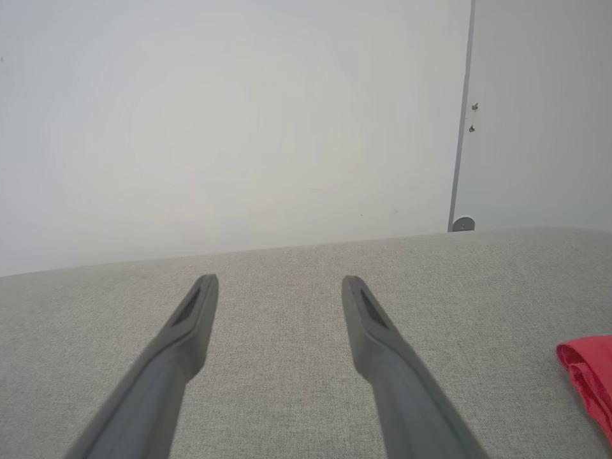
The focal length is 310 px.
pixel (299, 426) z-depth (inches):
8.6
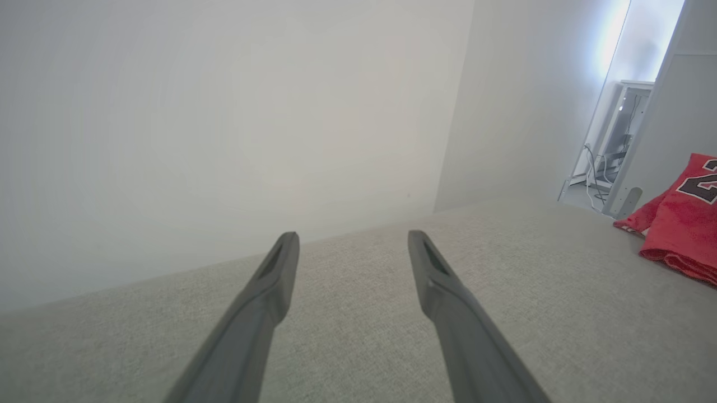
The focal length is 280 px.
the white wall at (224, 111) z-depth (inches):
15.5
